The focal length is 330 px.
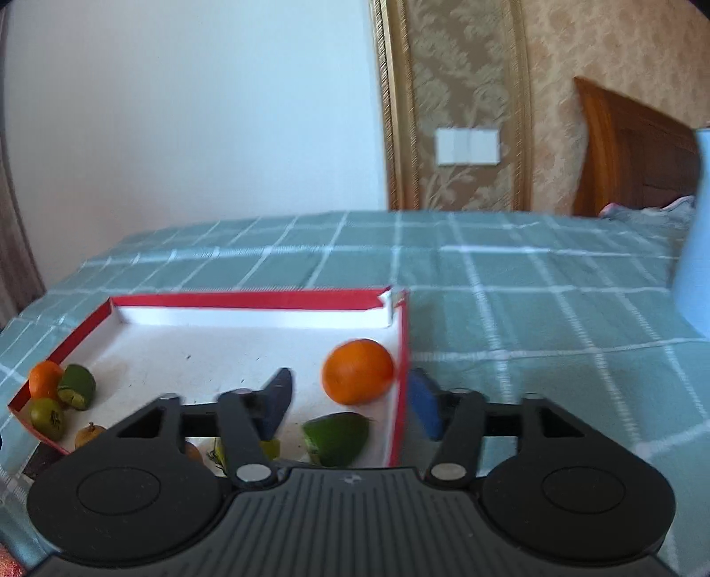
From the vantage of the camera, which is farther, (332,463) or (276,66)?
(276,66)

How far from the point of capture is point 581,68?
67.2 cm

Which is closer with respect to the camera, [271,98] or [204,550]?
[204,550]

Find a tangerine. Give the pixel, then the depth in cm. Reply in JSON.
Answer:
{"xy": [357, 370], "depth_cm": 18.5}

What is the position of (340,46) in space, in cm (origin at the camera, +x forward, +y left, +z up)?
(66.0, 2.9, 62.5)

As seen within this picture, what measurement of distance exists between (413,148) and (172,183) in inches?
24.88

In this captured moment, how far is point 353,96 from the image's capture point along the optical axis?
28.66 inches

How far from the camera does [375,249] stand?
0.435 meters

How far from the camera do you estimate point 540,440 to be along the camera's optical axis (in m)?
0.062

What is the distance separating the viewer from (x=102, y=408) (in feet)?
0.676

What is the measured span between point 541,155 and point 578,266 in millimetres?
660

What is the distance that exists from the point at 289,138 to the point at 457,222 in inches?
19.62

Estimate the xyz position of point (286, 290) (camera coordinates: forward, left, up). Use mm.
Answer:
(283, 56, 5)

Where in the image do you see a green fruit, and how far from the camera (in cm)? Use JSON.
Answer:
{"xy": [337, 437], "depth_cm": 16.0}

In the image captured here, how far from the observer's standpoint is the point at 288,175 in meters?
0.805

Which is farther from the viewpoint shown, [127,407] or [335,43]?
[335,43]

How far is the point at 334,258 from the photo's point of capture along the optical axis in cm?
41.9

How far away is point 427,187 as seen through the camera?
30.52 inches

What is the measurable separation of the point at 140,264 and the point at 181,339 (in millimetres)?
303

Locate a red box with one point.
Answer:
(402, 399)
